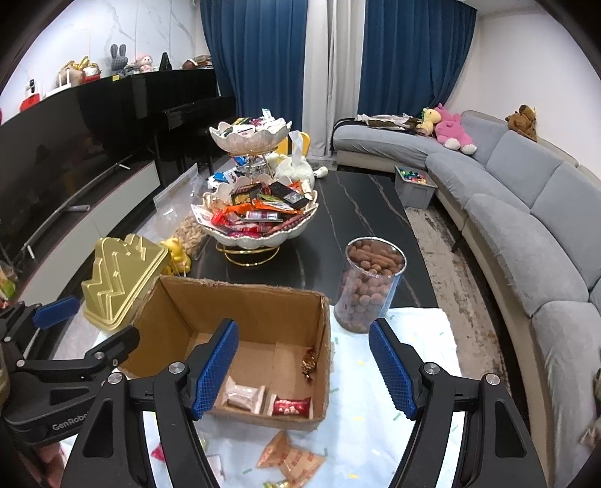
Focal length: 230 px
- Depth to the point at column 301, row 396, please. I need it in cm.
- 30.2 cm
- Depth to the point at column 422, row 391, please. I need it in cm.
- 6.6 cm
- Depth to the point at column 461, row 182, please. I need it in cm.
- 105.2 cm
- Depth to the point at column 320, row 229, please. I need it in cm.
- 63.4 cm
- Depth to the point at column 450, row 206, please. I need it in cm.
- 122.8 cm
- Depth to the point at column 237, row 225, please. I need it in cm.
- 46.2 cm
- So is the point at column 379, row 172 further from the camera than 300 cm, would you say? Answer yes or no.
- no
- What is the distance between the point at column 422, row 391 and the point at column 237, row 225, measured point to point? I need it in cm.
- 45.1 cm
